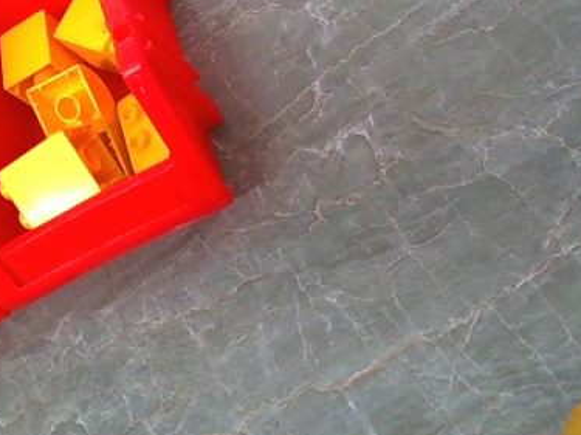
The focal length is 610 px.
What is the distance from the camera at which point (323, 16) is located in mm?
285

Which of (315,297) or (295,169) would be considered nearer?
(315,297)

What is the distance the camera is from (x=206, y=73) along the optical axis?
0.30 metres

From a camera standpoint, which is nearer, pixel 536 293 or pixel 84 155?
pixel 536 293

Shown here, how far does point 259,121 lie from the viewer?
0.924 ft

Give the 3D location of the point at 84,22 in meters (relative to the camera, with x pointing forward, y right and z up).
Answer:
(0.298, -0.104, 0.099)

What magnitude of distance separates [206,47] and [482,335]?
19.1 cm

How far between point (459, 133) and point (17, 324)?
0.23 metres

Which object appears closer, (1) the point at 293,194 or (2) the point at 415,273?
(2) the point at 415,273

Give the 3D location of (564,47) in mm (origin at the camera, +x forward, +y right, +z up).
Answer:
(237, 106, 66)

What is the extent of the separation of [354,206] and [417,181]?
27 millimetres

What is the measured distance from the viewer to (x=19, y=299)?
265 millimetres

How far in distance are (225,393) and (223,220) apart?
7.5 centimetres

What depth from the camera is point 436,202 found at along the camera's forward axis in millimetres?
239

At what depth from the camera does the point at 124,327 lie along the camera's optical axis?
0.28 m

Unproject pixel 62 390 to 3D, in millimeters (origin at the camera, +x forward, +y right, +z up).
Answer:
(281, -108, -82)

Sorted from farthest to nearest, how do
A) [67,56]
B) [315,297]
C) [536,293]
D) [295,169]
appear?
[67,56], [295,169], [315,297], [536,293]

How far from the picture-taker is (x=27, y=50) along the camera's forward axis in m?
0.31

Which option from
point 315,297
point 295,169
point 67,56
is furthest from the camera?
point 67,56

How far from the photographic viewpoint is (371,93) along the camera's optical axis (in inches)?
10.38

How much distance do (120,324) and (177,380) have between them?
0.136 ft

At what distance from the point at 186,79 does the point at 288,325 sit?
11.0cm

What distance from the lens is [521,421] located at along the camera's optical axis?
20.7 cm
